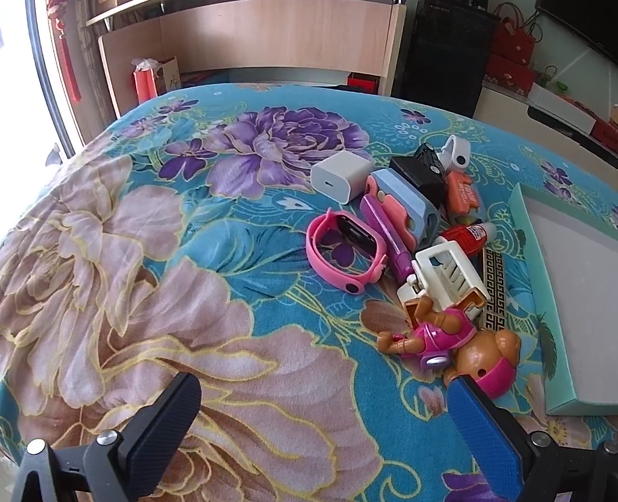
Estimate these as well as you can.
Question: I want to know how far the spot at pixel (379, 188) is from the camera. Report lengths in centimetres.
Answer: 23.1 cm

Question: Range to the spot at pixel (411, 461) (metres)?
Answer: 0.118 m

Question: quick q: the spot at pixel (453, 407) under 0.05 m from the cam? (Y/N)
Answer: N

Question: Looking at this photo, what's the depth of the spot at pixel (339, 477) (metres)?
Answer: 0.115 m

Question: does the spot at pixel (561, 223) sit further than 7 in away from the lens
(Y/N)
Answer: Y

